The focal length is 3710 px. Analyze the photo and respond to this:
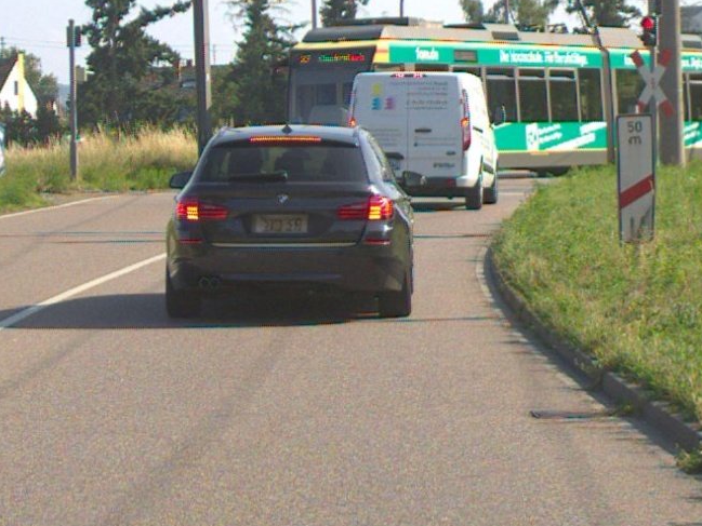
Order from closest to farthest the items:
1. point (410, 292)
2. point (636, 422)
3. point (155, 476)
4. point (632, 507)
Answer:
point (632, 507), point (155, 476), point (636, 422), point (410, 292)

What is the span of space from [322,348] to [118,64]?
48461 mm

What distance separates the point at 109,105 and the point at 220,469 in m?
56.2

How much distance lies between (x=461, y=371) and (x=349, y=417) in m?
3.20

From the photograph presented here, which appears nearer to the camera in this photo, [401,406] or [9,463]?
[9,463]

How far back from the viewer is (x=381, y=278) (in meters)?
27.7

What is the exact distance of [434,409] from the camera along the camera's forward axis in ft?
62.0

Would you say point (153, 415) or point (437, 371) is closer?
point (153, 415)

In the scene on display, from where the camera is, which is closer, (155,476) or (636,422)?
(155,476)

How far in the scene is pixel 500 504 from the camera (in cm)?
1449

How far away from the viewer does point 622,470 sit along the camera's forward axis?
15.7 meters

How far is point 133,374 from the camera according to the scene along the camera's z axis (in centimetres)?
2137

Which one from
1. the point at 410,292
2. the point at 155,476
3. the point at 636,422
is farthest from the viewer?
the point at 410,292

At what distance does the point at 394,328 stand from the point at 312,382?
15.0ft

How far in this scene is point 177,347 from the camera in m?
24.0

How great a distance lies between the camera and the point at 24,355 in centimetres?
2298

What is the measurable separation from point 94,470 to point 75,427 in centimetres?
230

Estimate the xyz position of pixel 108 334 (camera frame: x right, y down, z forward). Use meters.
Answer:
(-1.64, 0.48, 25.05)

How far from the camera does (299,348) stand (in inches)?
933

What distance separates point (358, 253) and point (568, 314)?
2.06 m

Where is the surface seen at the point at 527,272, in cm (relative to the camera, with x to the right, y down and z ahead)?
(156, 9, 3277)

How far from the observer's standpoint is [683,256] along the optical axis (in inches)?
1037

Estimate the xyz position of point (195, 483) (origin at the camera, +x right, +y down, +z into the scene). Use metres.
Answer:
(-0.64, 0.90, 15.23)
